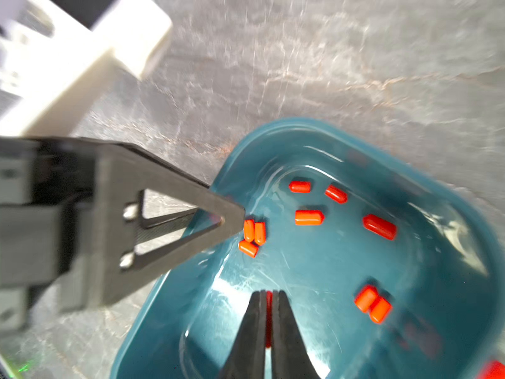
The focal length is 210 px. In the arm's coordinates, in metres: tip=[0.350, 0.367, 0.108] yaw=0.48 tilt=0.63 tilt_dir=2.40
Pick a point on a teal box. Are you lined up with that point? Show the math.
Teal box: pixel (322, 262)
Going straight down, the gripper lands at: (292, 262)
Offset right in the image ~ 0.025 m
Offset up in the image ~ 0.000 m
Image right, in the arm's axes = (cos(yaw), sin(yaw)) = (cos(0.48), sin(0.48)) = (0.887, 0.462)
Image up, in the arm's axes = (-sin(yaw), cos(yaw)) = (-0.462, 0.887)
Move = offset right * image right + offset up * image up = 0.025 * (0.887, 0.462) + 0.000 * (-0.462, 0.887) = (0.022, 0.012) m
Target = tip + move = (0.350, 0.367) + (0.022, 0.012) = (0.372, 0.379) m
Distance to move = sqrt(0.022**2 + 0.012**2) = 0.025 m
Lined up (within 0.02 m)? 0.025 >= 0.02, so no
